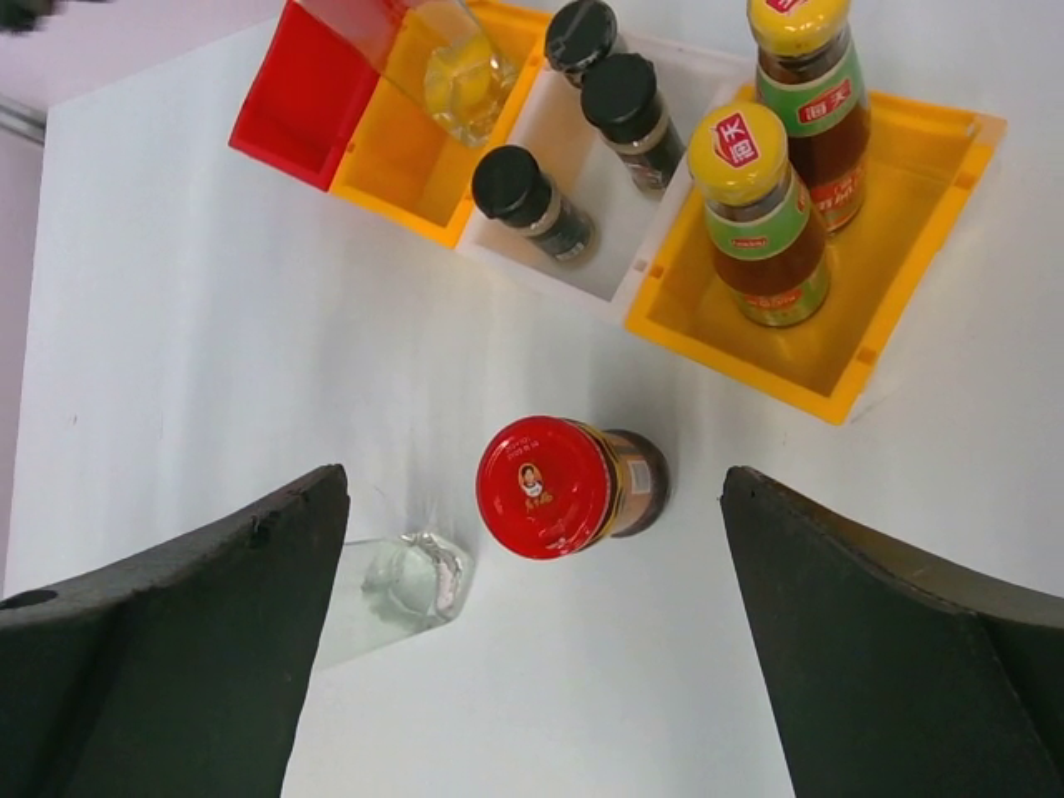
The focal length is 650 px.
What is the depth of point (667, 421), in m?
0.410
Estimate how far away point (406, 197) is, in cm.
49.6
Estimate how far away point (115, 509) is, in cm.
63.0
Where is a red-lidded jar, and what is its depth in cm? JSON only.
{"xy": [562, 486], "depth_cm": 29.1}
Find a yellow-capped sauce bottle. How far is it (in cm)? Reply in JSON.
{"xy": [762, 220], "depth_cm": 24.4}
